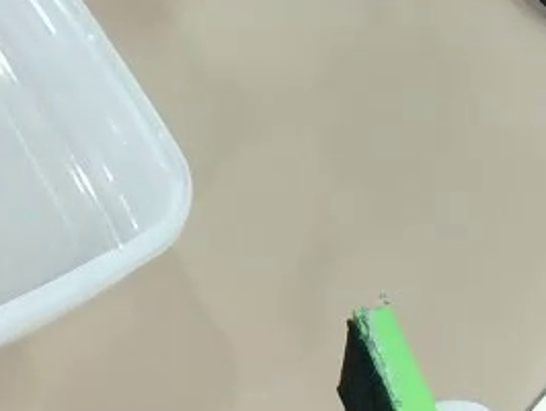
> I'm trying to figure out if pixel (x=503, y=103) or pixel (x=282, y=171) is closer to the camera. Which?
pixel (x=282, y=171)
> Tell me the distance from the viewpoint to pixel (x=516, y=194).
about 0.619 metres
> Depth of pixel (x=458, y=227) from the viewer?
about 0.585 metres
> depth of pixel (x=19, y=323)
about 0.346 metres
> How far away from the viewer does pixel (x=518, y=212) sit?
about 0.612 metres
